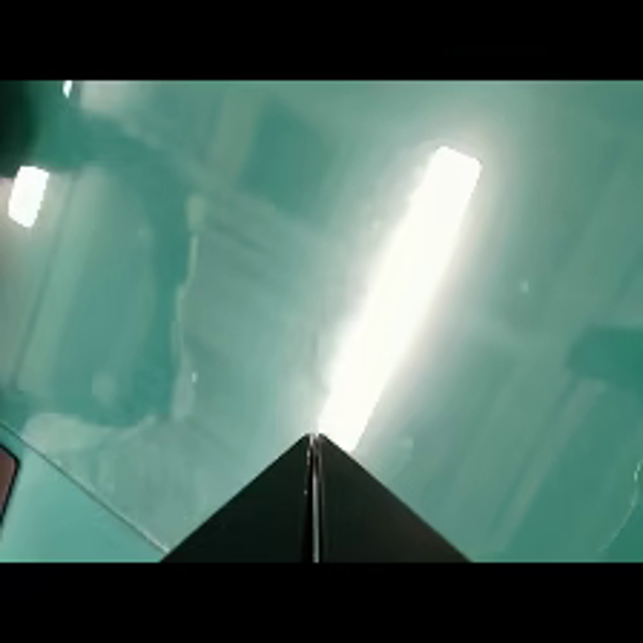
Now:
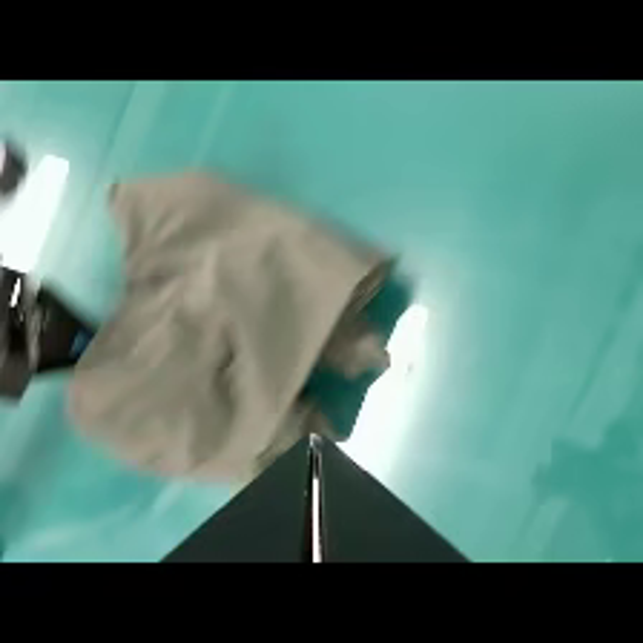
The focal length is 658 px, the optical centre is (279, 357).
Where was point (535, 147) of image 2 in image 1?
out of view
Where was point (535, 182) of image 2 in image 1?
out of view
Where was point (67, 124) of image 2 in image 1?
out of view
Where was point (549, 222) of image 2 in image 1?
out of view
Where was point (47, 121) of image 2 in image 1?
out of view
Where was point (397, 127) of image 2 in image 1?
out of view
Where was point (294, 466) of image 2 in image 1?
on the gripper
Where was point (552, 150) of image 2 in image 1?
out of view
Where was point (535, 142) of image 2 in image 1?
out of view
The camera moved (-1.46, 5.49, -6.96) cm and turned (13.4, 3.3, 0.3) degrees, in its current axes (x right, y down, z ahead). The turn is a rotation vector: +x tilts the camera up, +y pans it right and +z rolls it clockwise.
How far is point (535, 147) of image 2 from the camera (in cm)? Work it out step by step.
In image 1: out of view, so can't triangulate
Estimated depth ≈ 46.8 cm
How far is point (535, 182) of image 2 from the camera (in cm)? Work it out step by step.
In image 1: out of view, so can't triangulate
Estimated depth ≈ 46.6 cm
